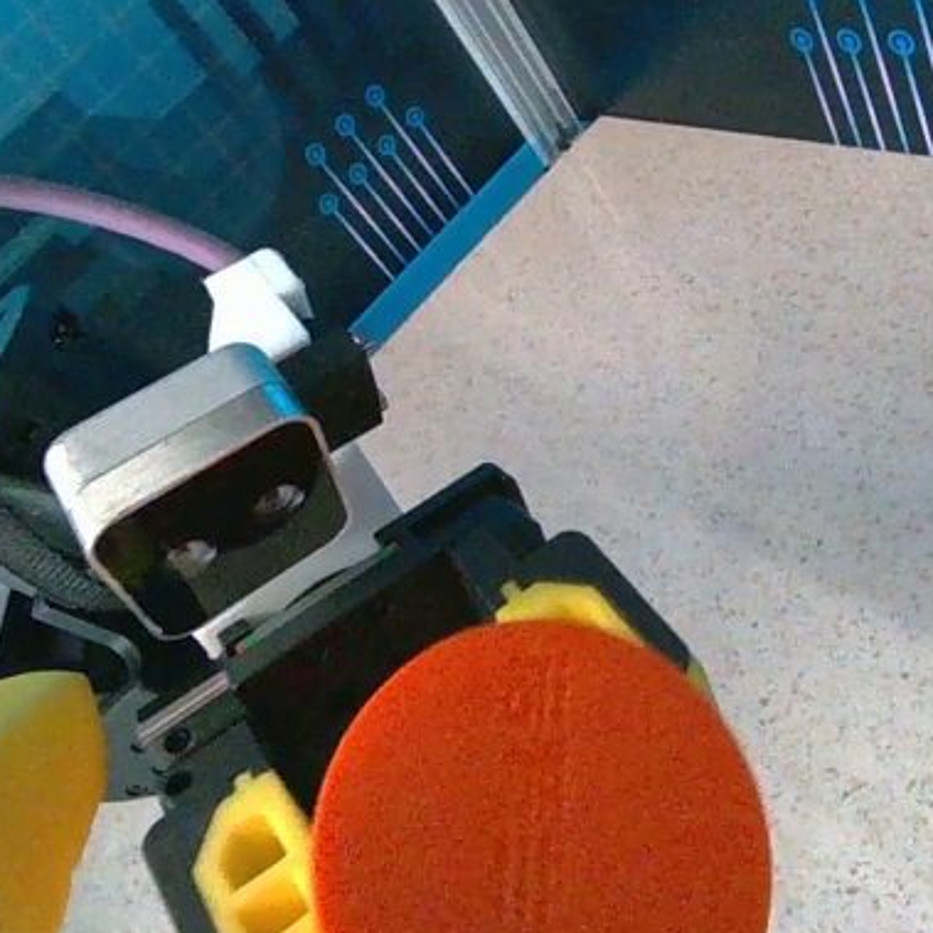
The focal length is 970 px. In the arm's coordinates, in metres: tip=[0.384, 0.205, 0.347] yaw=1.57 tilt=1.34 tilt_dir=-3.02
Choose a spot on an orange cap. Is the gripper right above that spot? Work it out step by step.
Orange cap: pixel (535, 784)
Spot straight below the gripper: (607, 782)
Offset right in the image ≈ -0.007 m
Offset up in the image ≈ 0.000 m
Image right, in the arm's axes = (cos(yaw), sin(yaw)) = (cos(1.57), sin(1.57)) = (0.001, 1.000)
Image up, in the arm's axes = (-sin(yaw), cos(yaw)) = (-1.000, 0.001)
Move = offset right × image right + offset up × image up = -0.007 × (0.001, 1.000) + 0.000 × (-1.000, 0.001) = (0.000, -0.007) m
Goal = tip + move = (0.384, 0.205) + (0.000, -0.007) = (0.384, 0.198) m
Length of the move = √(0.000² + (-0.007)²) = 0.007 m
Lined up (within 0.02 m)? 0.007 < 0.02, so yes
